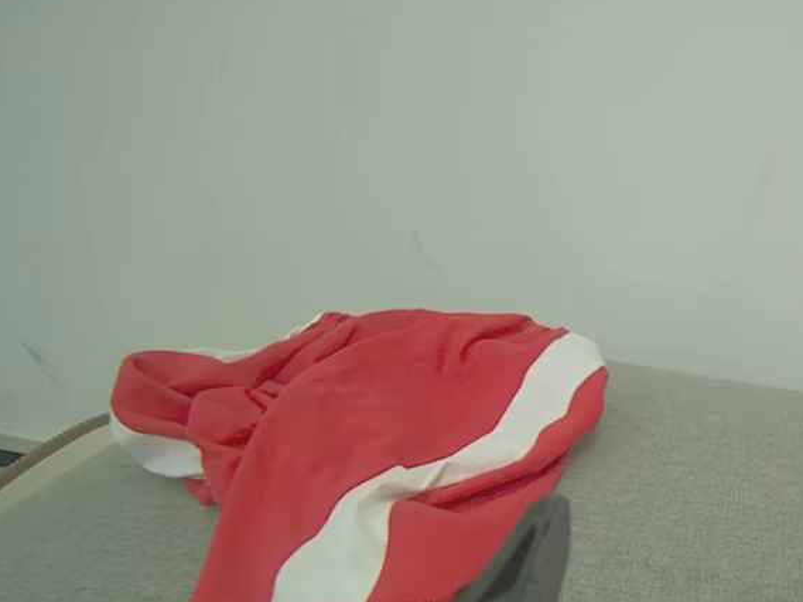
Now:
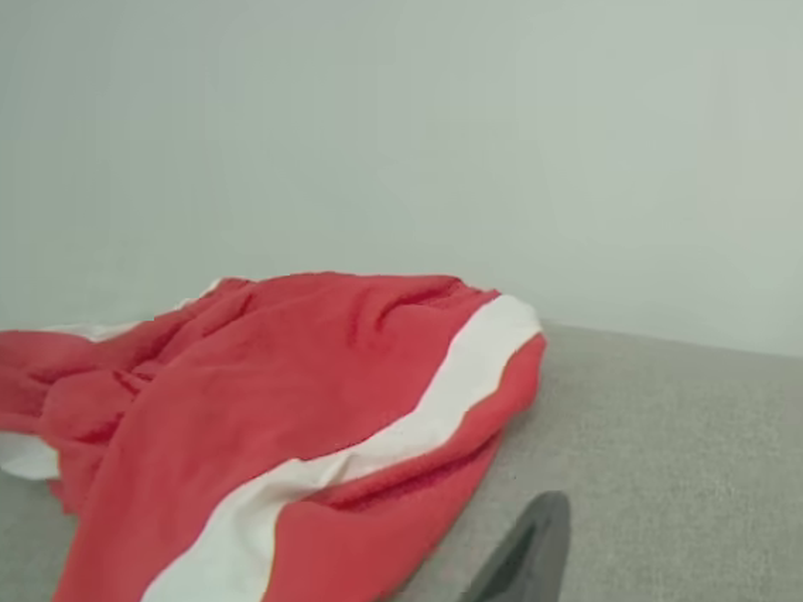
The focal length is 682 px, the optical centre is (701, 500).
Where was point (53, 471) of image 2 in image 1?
[195, 468]
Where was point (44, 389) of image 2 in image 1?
[187, 400]
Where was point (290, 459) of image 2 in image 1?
[396, 466]
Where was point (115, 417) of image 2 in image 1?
[249, 425]
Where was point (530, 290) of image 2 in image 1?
[594, 330]
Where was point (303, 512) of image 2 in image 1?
[410, 508]
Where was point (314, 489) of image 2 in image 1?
[417, 491]
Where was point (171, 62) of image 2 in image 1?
[275, 120]
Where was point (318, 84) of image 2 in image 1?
[404, 141]
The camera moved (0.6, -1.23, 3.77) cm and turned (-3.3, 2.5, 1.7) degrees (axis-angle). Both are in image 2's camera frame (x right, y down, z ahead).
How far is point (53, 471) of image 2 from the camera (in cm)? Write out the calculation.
Same point in image 1: (195, 468)
Lens distortion: too large to triangulate
Depth by eye ~ 24.5 cm
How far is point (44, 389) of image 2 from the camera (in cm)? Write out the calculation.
Same point in image 1: (187, 400)
Lens distortion: too large to triangulate
Depth by eye ~ 25.3 cm
